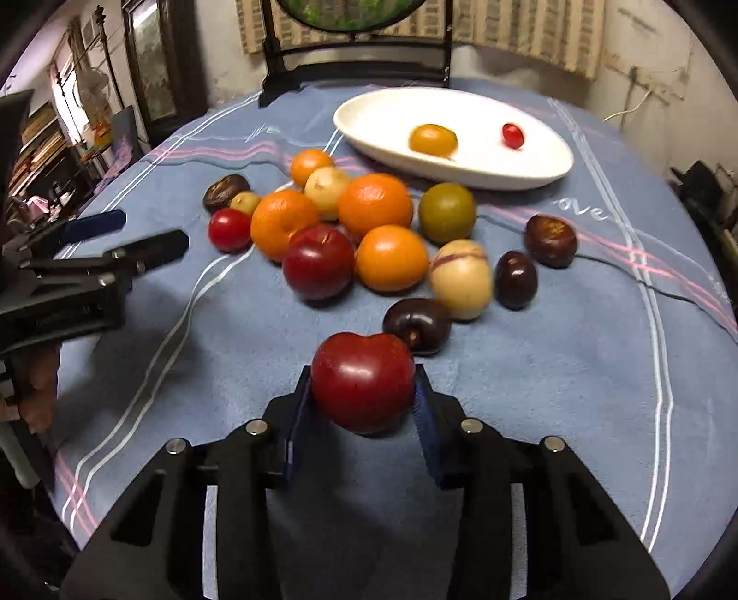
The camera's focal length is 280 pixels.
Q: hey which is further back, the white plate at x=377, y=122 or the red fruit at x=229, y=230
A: white plate
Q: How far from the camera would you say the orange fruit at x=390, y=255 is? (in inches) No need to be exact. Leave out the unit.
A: 5
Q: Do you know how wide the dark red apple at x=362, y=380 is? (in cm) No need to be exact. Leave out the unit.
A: 4
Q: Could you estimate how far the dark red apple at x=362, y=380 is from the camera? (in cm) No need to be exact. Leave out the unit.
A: 9
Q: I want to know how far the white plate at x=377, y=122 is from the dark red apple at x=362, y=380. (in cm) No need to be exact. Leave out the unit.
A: 31
